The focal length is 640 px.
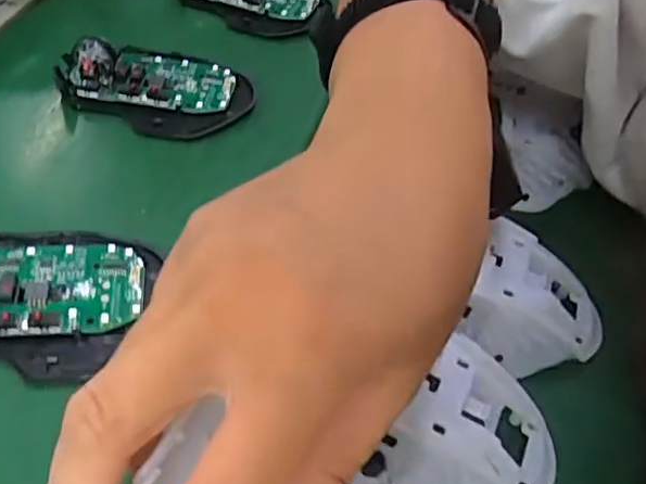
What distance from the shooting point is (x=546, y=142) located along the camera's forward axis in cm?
34.2

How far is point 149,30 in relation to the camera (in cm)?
44.3

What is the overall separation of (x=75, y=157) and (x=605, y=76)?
271 millimetres

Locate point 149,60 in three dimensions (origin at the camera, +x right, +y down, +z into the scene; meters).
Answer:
(-0.106, -0.111, 0.375)

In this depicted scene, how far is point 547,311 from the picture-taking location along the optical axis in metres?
0.276

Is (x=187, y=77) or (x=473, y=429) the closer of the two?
(x=473, y=429)

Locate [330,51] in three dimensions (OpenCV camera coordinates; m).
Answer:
(0.003, -0.076, 0.251)

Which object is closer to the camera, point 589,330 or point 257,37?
point 589,330

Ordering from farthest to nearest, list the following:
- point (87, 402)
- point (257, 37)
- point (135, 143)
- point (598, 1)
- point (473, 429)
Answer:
point (257, 37) → point (135, 143) → point (598, 1) → point (473, 429) → point (87, 402)

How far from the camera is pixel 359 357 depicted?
0.146m

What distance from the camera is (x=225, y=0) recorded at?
0.430m

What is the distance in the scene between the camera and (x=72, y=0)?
16.83 inches

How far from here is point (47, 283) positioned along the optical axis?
0.268m

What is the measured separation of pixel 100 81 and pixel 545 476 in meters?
0.285

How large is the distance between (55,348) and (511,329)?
18.3 centimetres

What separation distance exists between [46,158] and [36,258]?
10.5 cm

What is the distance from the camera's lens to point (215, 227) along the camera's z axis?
0.164 metres

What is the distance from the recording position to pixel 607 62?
0.938 ft

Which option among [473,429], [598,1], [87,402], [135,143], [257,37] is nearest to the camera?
[87,402]

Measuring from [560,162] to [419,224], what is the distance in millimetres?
205

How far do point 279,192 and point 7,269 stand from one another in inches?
6.39

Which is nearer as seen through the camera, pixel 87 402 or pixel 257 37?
pixel 87 402

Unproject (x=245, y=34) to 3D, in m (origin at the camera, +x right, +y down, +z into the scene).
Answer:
(-0.052, -0.140, 0.418)
